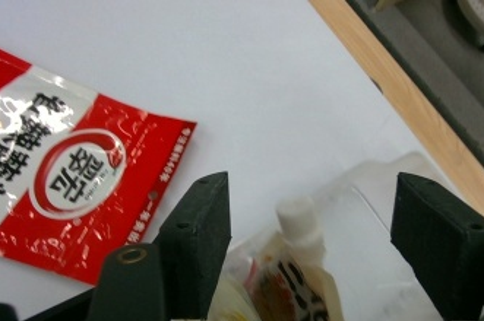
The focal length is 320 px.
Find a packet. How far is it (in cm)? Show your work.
Pixel: (79, 153)
Edge pixels: (16, 260), (83, 88)
Apparent size = √((83 − 16)² + (260 − 88)²) = 185 px
Physical size ≈ 15.7 cm
Depth = focal length × physical size ÷ apparent size = 320 × 15.7 ÷ 185 = 27.2 cm
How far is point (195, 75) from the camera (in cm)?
34.0
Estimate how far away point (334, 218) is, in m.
0.326
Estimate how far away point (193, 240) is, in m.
0.068
